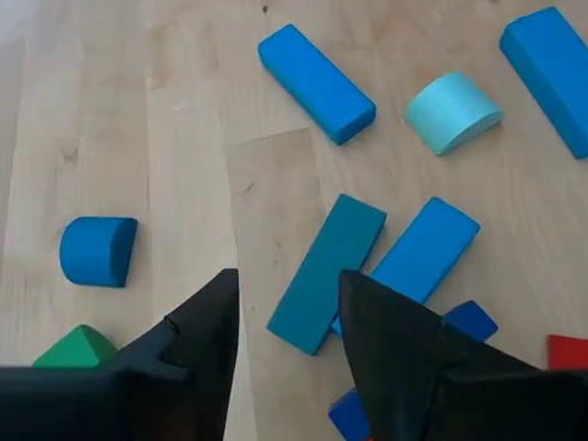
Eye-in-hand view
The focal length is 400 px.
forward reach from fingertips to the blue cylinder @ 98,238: 8.8 centimeters
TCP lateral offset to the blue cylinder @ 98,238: 8.8 centimeters left
